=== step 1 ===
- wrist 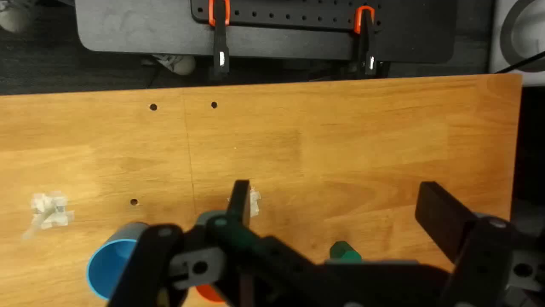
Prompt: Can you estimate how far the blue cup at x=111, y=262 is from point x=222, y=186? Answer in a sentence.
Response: Point x=222, y=186 and the blue cup at x=111, y=262 sit about 17.6 centimeters from each other.

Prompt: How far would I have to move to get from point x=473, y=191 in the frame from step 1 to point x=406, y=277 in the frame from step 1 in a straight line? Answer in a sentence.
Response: In the real scene, point x=473, y=191 in the frame from step 1 and point x=406, y=277 in the frame from step 1 are separated by 59.0 centimeters, point to point.

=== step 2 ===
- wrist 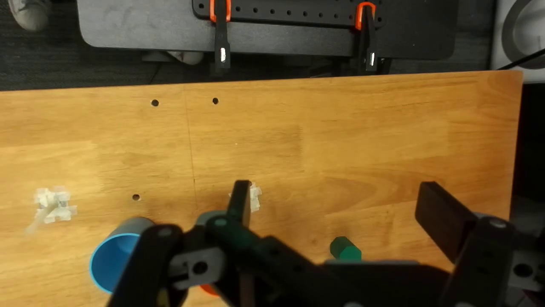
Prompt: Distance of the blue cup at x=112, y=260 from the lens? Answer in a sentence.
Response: The distance between the lens and the blue cup at x=112, y=260 is 40.6 centimeters.

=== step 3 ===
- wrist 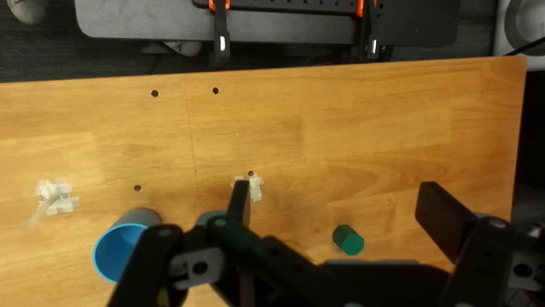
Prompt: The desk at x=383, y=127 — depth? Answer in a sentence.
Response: Seen from the camera, the desk at x=383, y=127 lies at a depth of 51.5 centimeters.

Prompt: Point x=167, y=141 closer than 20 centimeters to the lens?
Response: No

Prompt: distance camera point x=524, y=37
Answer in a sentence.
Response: The picture puts point x=524, y=37 at a depth of 123.5 centimeters.

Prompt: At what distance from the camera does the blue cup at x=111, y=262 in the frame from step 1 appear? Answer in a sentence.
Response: From the lens, the blue cup at x=111, y=262 in the frame from step 1 is about 41.2 centimeters away.

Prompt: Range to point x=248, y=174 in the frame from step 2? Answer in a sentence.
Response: Point x=248, y=174 in the frame from step 2 has a depth from the camera of 47.3 centimeters.

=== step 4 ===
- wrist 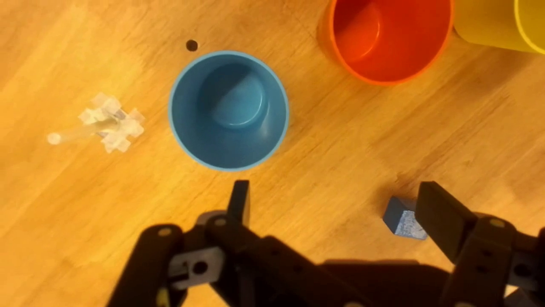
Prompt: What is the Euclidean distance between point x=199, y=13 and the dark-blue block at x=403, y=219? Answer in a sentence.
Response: Between point x=199, y=13 and the dark-blue block at x=403, y=219, the distance is 26.5 centimeters.

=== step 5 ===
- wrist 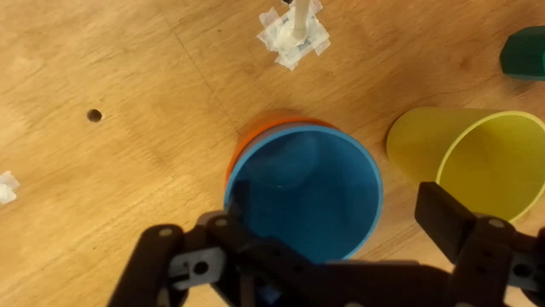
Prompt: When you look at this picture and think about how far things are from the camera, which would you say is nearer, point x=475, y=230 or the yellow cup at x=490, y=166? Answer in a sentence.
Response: Between point x=475, y=230 and the yellow cup at x=490, y=166, the one closer to the camera is point x=475, y=230.

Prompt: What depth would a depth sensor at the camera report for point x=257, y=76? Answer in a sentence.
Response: From where the picture was taken, point x=257, y=76 is about 23.4 centimeters away.

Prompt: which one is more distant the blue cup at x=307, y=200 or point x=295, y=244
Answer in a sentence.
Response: Of the two, the blue cup at x=307, y=200 and point x=295, y=244, the farther is the blue cup at x=307, y=200.

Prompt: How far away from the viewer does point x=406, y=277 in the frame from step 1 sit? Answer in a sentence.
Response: The distance between the lens and point x=406, y=277 in the frame from step 1 is 9.0 centimeters.

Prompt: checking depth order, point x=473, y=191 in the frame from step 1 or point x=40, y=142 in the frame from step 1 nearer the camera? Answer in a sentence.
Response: Between point x=40, y=142 in the frame from step 1 and point x=473, y=191 in the frame from step 1, the nearer to the camera turns out to be point x=40, y=142 in the frame from step 1.

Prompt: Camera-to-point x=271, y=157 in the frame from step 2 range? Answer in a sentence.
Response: The distance from the camera to point x=271, y=157 in the frame from step 2 comes out to 47.7 centimeters.

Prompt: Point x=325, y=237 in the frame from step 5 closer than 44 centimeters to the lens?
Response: Yes

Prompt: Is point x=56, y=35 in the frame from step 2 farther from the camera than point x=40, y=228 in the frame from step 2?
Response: Yes

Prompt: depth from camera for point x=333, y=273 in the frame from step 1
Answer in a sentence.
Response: Point x=333, y=273 in the frame from step 1 appears at a camera distance of 8.4 centimeters.

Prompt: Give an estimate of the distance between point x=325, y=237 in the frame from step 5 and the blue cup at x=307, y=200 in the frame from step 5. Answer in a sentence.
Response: The estimated distance from the blue cup at x=307, y=200 in the frame from step 5 to point x=325, y=237 in the frame from step 5 is 4.3 centimeters.

